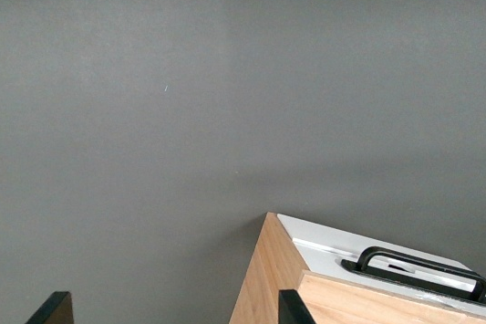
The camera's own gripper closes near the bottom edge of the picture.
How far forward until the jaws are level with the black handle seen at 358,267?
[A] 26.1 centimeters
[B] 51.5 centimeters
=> [A]
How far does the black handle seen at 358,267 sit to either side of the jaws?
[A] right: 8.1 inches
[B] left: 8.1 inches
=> [A]
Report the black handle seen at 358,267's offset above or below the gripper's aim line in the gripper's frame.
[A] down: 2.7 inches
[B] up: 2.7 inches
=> [A]
